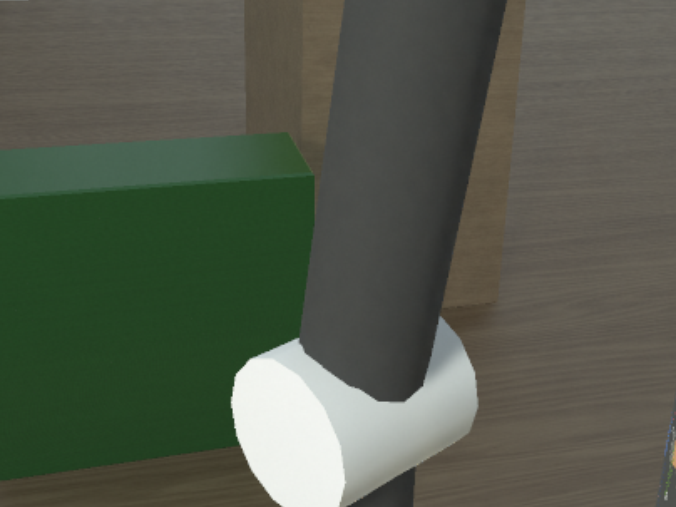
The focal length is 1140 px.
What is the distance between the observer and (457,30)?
0.889ft

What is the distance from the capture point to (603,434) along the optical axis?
199.7 centimetres

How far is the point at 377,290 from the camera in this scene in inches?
12.27

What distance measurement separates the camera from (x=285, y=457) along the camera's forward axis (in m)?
0.346

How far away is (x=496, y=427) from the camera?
2.013m

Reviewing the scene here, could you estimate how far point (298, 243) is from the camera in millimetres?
1810

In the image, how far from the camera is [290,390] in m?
0.333

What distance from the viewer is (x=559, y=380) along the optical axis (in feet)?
7.056

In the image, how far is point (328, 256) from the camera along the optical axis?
1.034 feet
